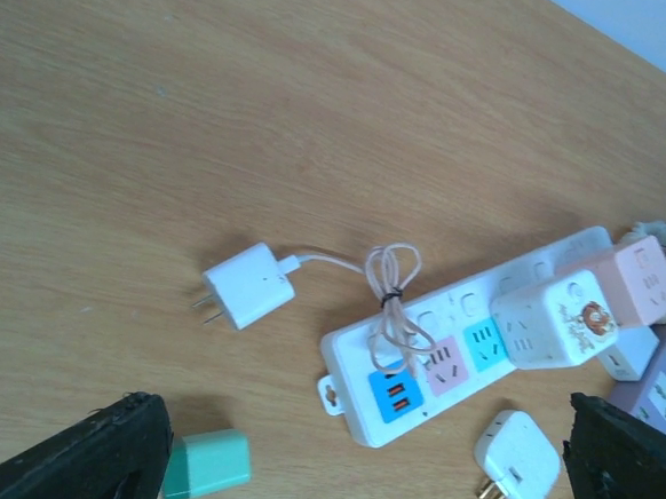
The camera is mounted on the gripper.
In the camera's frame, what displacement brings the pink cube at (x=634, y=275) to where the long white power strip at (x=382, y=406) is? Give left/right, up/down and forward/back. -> left by 0.192 m, down by 0.084 m, back by 0.045 m
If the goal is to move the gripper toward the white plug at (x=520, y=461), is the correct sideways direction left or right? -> right
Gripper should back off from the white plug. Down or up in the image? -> up
